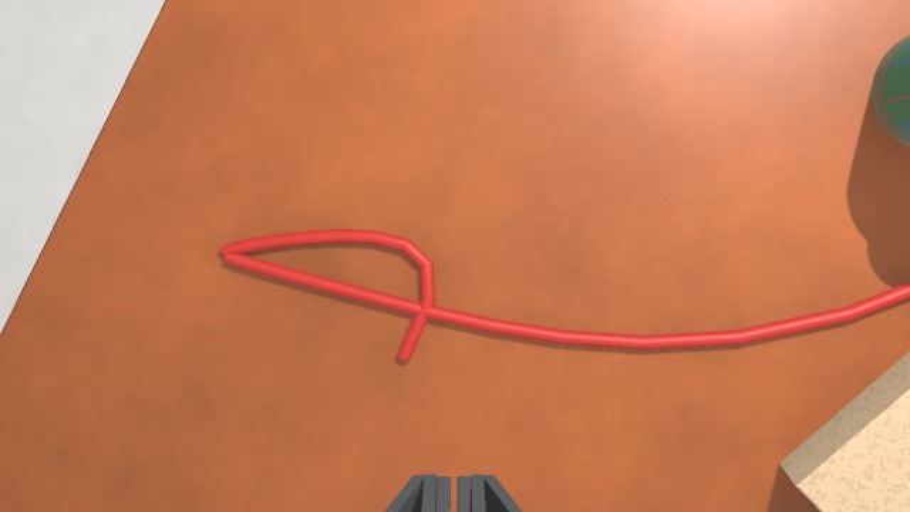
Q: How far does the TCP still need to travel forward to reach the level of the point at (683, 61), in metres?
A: Approximately 0.306 metres.
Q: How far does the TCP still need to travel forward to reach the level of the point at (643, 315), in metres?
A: Approximately 0.277 metres.
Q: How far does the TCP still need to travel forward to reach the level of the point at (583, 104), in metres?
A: Approximately 0.306 metres.
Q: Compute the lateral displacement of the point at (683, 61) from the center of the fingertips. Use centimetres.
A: 10.0 centimetres to the right to line up with the point at (683, 61).
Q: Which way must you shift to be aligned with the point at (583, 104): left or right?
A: Going by the photo, right.
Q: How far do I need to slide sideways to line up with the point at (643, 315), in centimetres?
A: 8.5 centimetres to the right, roughly.
